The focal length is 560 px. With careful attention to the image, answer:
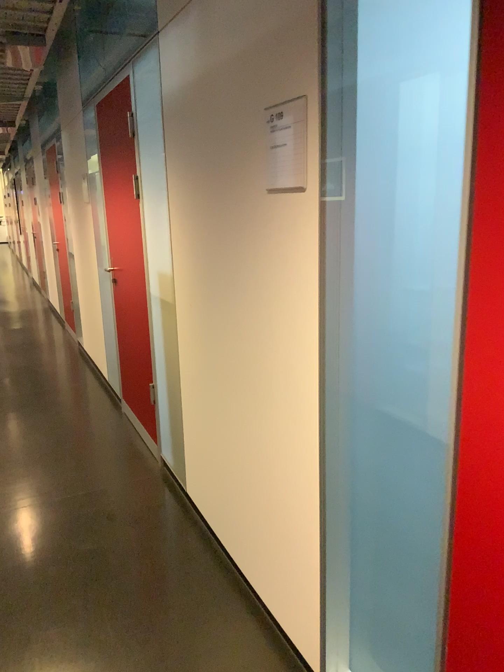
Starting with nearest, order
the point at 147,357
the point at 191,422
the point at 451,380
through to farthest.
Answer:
the point at 451,380, the point at 191,422, the point at 147,357

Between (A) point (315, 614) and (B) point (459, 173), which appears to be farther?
(A) point (315, 614)

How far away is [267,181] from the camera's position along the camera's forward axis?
5.21 ft

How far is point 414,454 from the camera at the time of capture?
4.22ft

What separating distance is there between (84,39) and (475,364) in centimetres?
405

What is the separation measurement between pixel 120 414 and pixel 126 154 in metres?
1.78

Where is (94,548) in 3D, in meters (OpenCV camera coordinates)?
(-0.68, 0.96, 2.43)

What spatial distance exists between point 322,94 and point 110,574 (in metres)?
1.96

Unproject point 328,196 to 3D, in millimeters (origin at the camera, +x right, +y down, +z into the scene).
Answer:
(187, -318, 1350)

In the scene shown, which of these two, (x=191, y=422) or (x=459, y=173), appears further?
(x=191, y=422)

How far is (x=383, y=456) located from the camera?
1.40 meters

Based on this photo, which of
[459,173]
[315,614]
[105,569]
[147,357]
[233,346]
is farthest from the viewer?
[147,357]

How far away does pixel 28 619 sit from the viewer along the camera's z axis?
2.03 metres

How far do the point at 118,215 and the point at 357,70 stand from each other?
265cm

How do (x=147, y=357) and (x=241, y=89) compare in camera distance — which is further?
(x=147, y=357)

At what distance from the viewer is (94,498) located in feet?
9.33

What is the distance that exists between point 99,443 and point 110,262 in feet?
4.04

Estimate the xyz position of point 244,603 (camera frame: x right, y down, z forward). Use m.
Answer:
(-0.03, 1.02, 2.07)

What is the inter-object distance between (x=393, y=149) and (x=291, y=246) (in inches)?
14.5

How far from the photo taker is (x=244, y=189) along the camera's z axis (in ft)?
5.68

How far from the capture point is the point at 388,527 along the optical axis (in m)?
1.41

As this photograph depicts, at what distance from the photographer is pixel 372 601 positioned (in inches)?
59.6

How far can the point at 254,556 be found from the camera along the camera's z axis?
2.01 meters
